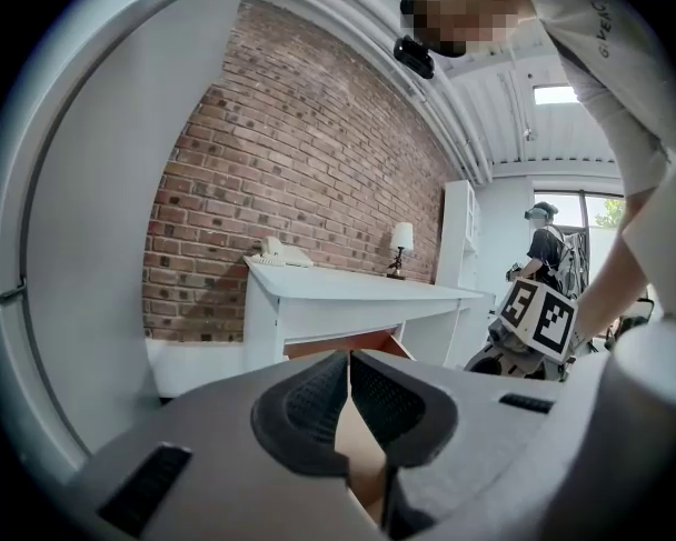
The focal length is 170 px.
How far away does the spot at pixel (438, 192) sit from the point where this was shot? I need it in centimeters.
160.4
Checking: how far is the spot at pixel (494, 273) from my camera right now? I need it in centimeters.
191.6
Which of these is closer to the viewer: the spot at pixel (282, 124) or the spot at pixel (394, 139)?
spot at pixel (282, 124)
How far away does the spot at pixel (311, 419) sit from the point where this was shot? I need it in centimeters.
6.3
What's the camera depth reading for the spot at pixel (286, 316)? I need it in centimeters.
22.5
Tell me how far into the scene the spot at pixel (455, 168) sits, measured from the camera. I need it in centimeters.
194.3
